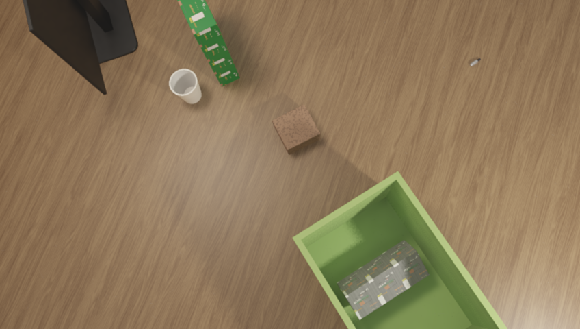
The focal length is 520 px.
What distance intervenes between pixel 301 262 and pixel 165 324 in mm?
365

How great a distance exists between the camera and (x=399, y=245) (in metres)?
1.217

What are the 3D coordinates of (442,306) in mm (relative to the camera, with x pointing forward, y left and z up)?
(1221, -360, -334)

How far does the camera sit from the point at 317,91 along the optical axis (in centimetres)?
137.2

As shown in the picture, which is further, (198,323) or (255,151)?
(255,151)

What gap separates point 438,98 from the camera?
1.343 meters

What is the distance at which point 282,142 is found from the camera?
4.370ft

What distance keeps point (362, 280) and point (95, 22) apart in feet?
3.314

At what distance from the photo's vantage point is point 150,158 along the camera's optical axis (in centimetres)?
136.4

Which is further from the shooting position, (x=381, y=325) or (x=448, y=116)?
(x=448, y=116)

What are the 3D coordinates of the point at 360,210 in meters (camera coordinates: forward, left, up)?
(1.228, -0.166, -0.109)

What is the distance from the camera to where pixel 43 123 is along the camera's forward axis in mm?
1411

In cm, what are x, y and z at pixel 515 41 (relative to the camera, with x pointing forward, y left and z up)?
(136.3, -59.2, 32.3)

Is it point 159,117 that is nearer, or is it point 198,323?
point 198,323

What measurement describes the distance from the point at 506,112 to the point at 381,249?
1.561 feet

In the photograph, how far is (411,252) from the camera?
1168mm

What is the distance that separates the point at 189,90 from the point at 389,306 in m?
0.754

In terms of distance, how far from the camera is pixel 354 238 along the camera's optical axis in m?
1.273

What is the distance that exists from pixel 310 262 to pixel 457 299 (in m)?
0.384

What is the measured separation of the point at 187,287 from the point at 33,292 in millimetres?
392

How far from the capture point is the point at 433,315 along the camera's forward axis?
1218mm
